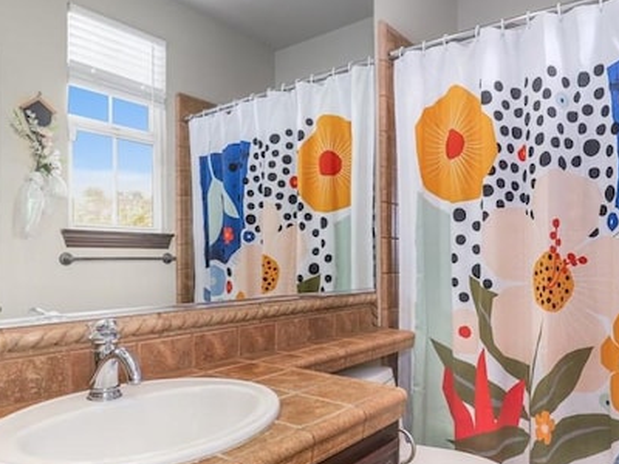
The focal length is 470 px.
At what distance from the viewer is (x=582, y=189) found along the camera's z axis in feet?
4.81

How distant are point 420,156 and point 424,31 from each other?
0.73 metres

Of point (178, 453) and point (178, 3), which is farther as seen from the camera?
point (178, 3)

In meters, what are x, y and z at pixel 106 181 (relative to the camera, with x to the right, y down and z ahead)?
(-0.45, -0.11, 1.10)

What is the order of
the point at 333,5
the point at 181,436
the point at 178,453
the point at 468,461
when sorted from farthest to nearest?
the point at 333,5
the point at 468,461
the point at 181,436
the point at 178,453

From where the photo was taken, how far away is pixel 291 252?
1695 mm

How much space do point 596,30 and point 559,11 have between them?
142 mm

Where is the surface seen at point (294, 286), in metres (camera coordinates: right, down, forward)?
(-0.05, 0.20, 1.67)

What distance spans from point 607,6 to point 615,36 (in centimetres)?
10

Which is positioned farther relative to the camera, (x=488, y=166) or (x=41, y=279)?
(x=488, y=166)

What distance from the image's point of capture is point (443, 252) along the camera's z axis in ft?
5.74

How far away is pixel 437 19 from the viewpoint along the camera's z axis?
2.30m

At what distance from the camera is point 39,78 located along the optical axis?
3.38ft

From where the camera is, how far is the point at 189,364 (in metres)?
1.26

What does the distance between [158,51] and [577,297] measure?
1.44m

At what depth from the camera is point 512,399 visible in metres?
1.58

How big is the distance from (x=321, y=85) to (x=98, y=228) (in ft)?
3.44

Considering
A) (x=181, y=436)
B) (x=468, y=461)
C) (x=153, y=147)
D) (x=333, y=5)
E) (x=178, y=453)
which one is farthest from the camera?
(x=333, y=5)

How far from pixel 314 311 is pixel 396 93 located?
3.04 feet

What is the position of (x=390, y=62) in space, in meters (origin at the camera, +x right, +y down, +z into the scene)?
(0.34, -0.69, 1.90)

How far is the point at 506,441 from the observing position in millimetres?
1591

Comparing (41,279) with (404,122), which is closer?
(41,279)

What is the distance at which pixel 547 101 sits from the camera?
1.54 m
